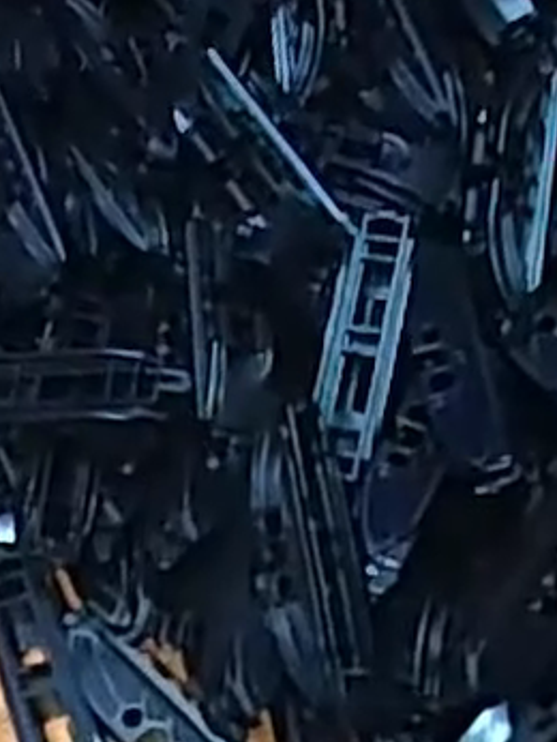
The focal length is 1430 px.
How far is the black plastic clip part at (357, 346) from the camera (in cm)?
38.3
